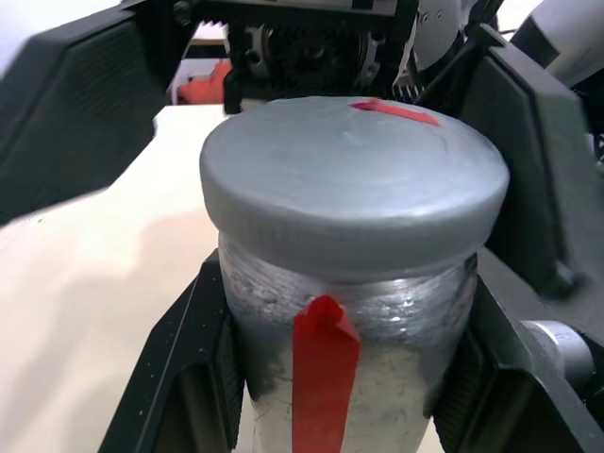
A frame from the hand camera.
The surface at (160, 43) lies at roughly 0.083 m from the camera.
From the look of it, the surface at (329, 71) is 0.114 m from the camera.
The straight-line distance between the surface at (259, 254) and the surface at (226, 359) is 0.022 m.
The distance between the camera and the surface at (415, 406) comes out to 0.066 m.
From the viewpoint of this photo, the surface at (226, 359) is 0.063 m away.
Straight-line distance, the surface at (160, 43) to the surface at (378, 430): 0.092 m.
